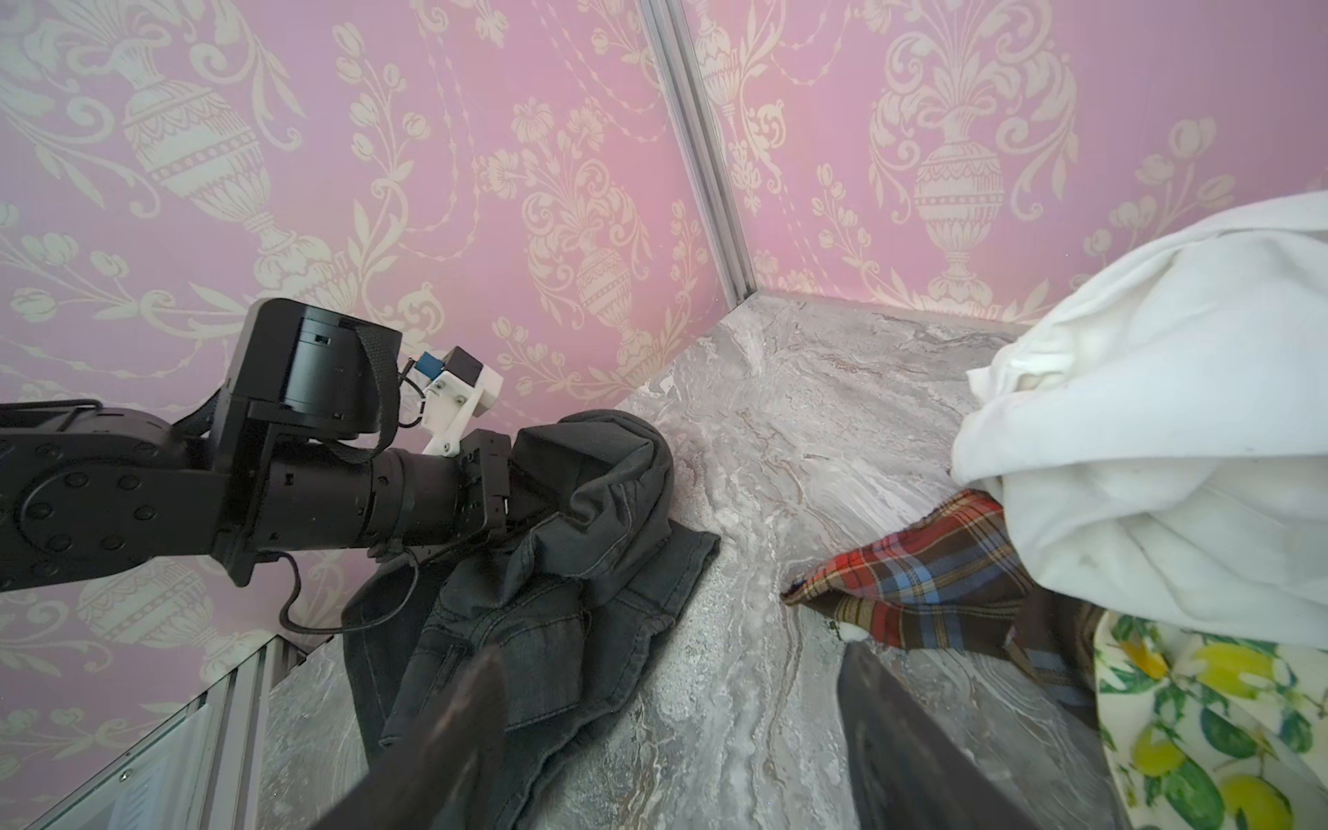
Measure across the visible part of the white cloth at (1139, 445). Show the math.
True size ≈ 14.6 cm
Endpoints: (1139, 247), (1139, 615)
Size in pixels = 615 − 247 = 368 px
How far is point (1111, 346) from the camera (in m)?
0.190
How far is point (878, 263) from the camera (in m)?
0.551
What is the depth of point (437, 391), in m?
0.359
